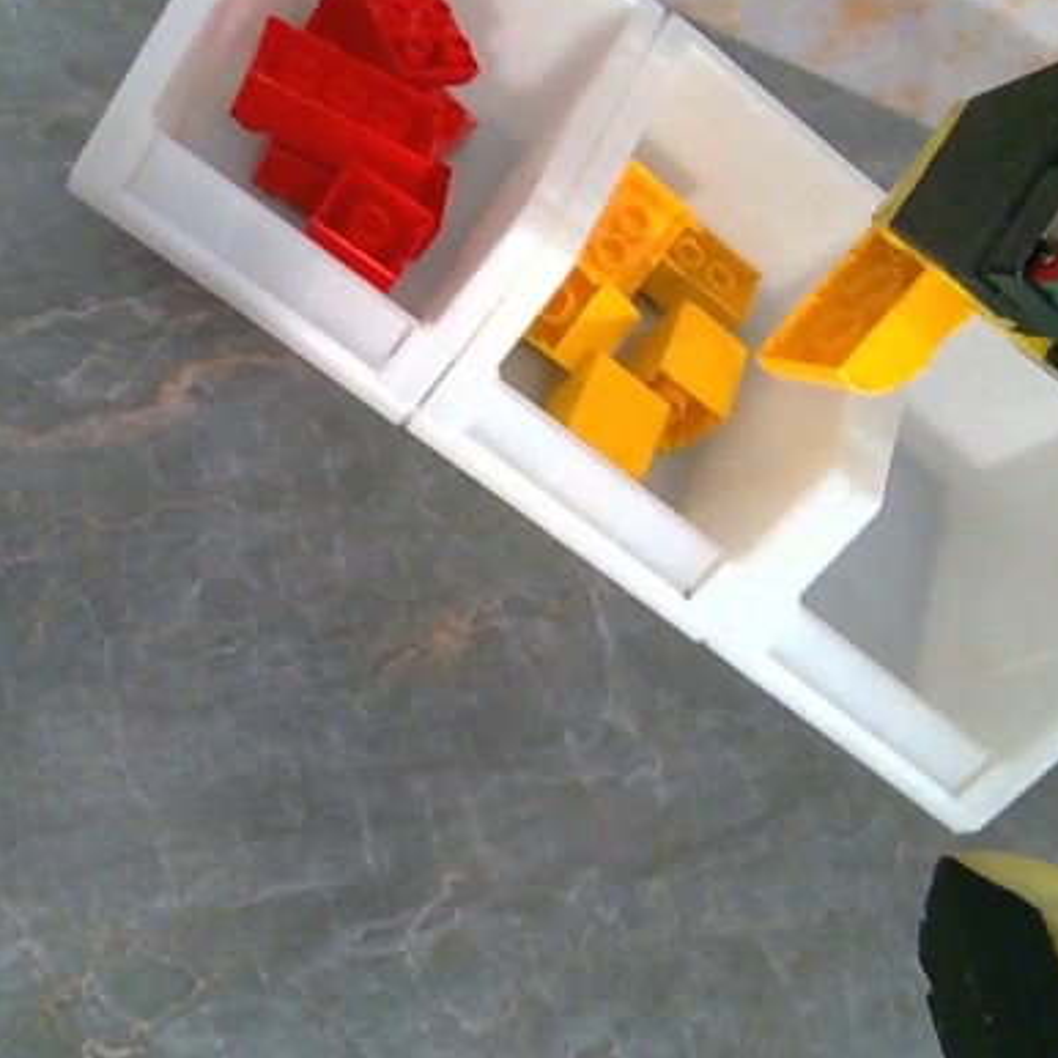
[request] What's the minimum gripper opening that fits around the yellow-orange brick?
[reply] Around 3.4cm
[request] Which is the more faraway one, the yellow-orange brick or the white tray?
[reply] The white tray
[request] Let me check the distance from the yellow-orange brick at (851, 316) to the white tray at (420, 382).
[reply] Around 11.9cm
